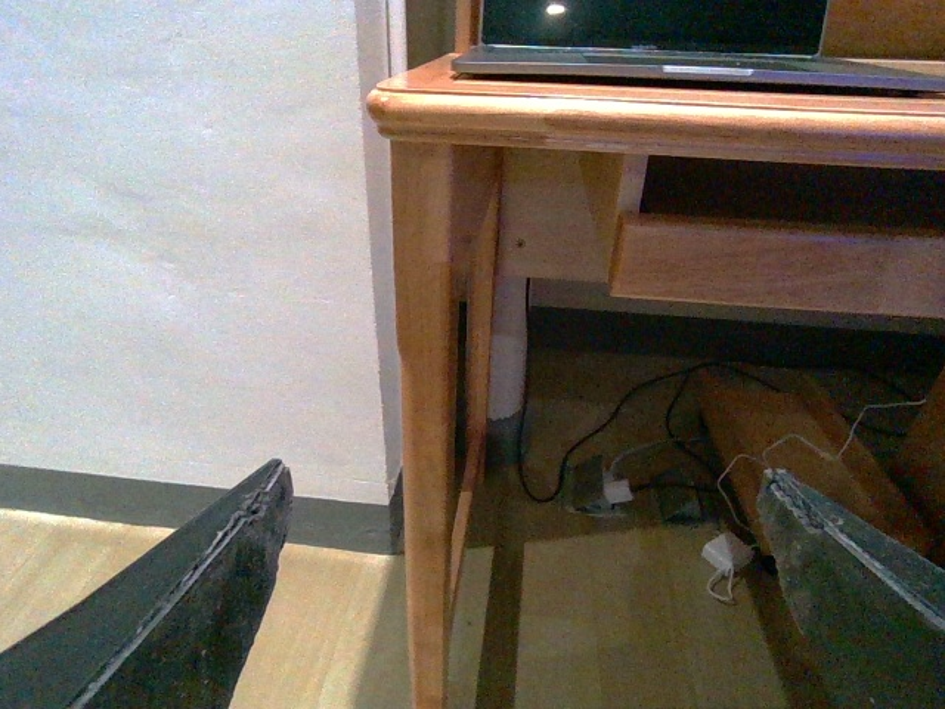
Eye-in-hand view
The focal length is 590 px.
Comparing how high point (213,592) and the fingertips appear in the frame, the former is lower.
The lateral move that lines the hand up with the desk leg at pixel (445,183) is 2.4 cm to the left.
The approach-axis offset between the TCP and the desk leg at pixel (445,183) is 26.5 cm.
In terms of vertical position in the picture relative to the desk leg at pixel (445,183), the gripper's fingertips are further down.
